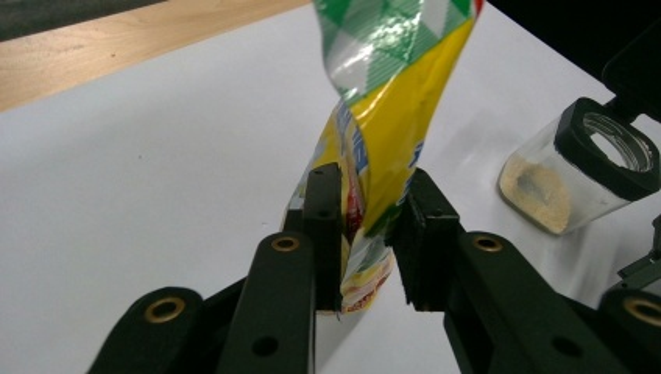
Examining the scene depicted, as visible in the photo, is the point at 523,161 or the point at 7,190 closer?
the point at 7,190

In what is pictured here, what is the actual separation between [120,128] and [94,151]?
0.024 metres

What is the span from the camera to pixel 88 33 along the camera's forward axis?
0.281 metres

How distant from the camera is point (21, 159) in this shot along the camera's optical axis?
0.198 metres

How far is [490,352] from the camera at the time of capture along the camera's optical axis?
65 mm

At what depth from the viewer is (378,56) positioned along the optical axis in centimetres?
7.1

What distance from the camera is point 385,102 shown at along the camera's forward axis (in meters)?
0.072

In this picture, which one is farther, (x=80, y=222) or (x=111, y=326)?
(x=80, y=222)

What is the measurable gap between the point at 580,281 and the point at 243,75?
33.0cm

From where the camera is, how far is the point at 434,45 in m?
0.070

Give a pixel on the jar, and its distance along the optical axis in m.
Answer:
[572,183], 0.252 m

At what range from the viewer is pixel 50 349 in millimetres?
156

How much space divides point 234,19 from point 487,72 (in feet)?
0.973

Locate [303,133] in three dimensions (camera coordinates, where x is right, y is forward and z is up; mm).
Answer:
(-22, 271, 43)

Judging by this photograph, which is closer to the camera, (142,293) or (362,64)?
(362,64)

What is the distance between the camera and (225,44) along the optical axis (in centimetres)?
30.0

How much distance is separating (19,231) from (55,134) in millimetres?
67

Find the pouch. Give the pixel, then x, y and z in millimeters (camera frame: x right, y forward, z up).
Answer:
(382, 133), at (11, 74, 12)

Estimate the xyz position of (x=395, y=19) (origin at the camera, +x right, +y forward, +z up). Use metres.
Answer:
(0.014, 0.071, 0.035)
